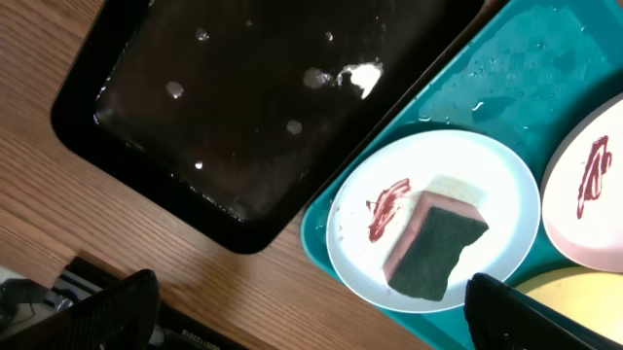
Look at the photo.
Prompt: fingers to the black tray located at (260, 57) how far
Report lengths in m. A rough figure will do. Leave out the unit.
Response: 0.20

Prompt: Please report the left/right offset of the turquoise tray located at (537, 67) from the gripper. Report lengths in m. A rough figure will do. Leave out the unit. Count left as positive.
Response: -0.18

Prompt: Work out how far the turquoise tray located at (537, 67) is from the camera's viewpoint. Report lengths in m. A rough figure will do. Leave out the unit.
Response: 0.25

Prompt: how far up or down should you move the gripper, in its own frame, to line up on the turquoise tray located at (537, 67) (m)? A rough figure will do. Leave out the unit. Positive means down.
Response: -0.04

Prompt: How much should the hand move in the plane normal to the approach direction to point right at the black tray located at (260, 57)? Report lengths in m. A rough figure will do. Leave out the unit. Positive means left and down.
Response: 0.04, -0.05

